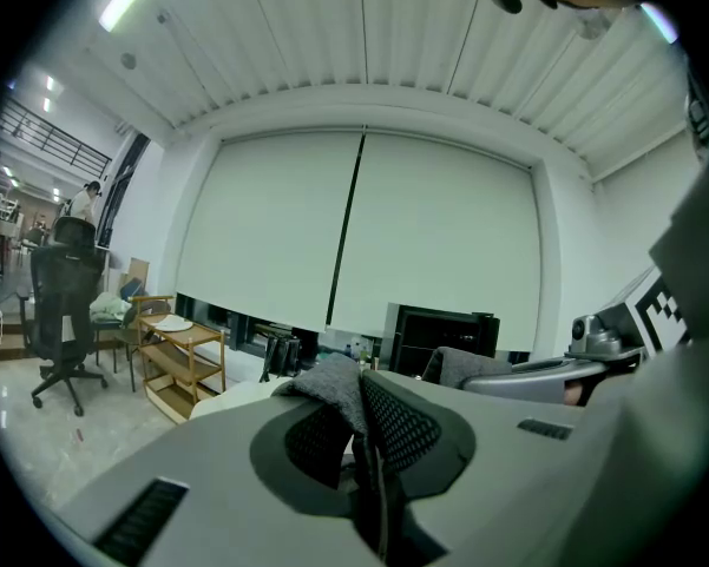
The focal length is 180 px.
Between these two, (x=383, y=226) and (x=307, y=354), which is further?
(x=307, y=354)

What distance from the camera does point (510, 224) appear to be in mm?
1164

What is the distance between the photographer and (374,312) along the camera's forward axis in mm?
1206

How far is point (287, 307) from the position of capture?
4.141 ft

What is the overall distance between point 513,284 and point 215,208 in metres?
2.75

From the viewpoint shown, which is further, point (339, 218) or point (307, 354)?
point (307, 354)

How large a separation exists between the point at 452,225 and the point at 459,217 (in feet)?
0.34

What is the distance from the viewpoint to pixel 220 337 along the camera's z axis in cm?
88.9

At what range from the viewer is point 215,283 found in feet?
4.42

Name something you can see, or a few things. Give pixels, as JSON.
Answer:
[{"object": "grey padded mesh strap", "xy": [336, 384]}]

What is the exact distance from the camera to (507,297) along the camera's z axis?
1.12 m

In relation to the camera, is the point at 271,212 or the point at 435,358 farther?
the point at 271,212

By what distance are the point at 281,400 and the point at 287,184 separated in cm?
165.2

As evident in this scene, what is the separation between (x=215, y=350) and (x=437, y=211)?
2105 millimetres

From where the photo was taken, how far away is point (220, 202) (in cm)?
142.0

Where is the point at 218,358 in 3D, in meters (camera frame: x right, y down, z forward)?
(-1.057, 0.583, 1.141)

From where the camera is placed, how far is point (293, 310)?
49.44 inches

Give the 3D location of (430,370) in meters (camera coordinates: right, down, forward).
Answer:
(0.069, 0.081, 0.146)
